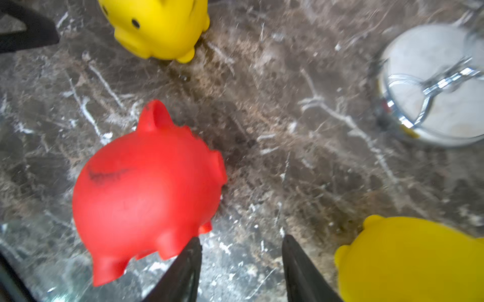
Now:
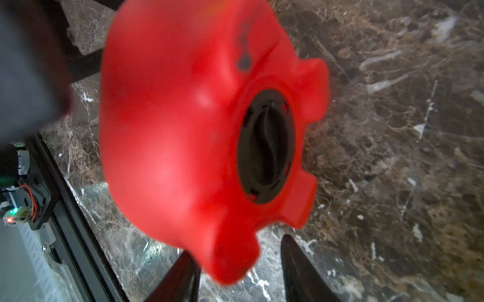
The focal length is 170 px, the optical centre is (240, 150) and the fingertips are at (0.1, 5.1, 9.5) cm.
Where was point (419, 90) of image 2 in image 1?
[282, 156]
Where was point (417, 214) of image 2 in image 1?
[281, 222]
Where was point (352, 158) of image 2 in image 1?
[252, 191]
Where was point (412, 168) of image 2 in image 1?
[279, 197]
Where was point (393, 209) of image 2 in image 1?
[271, 220]
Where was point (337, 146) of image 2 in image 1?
[245, 184]
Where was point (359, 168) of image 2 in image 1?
[256, 197]
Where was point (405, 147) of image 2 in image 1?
[277, 185]
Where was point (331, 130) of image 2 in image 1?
[241, 174]
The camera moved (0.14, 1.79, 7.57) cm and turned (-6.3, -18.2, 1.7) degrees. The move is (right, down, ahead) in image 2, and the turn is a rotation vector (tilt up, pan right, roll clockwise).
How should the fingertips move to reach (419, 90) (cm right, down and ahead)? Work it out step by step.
Match in image 1: (282, 156)
Lens distortion: small
With the camera's turn undone = (282, 156) rotated by (6.3, 18.2, -1.7) degrees = (347, 134)
Shift in x = 347 − 419 = -72 px
Pixels from centre = 347 − 240 = 107 px
Depth = (focal length × move right − pixels from centre × move ahead) / shift = (170 × 0.14 − 107 × 7.57) / (-72) = (23.8 − 809.99) / (-72) = -786.19 / (-72) = 10.9 cm
Right of the camera ≈ 11.6 cm
Down from the camera ≈ -3.6 cm
Offset = (right, down, depth) − fingertips = (11.6, -3.6, 10.9) − (0.1, 5.1, 9.5) = (11.5, -8.7, 1.4) cm
Between the fingers? no
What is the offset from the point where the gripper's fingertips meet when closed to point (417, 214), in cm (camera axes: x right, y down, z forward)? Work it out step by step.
Match in image 1: (281, 222)
Lens distortion: small
With the camera's turn undone = (281, 222) rotated by (6.3, 18.2, -1.7) degrees = (344, 207)
Shift in x = 344 − 417 = -73 px
Pixels from centre = 344 − 240 = 104 px
Depth = (focal length × move right − pixels from centre × move ahead) / shift = (170 × 0.14 − 104 × 7.57) / (-73) = (23.8 − 787.28) / (-73) = -763.48 / (-73) = 10.5 cm
Right of the camera ≈ 11.0 cm
Down from the camera ≈ 3.7 cm
Offset = (right, down, depth) − fingertips = (11.0, 3.7, 10.5) − (0.1, 5.1, 9.5) = (10.9, -1.4, 1.0) cm
Between the fingers? no
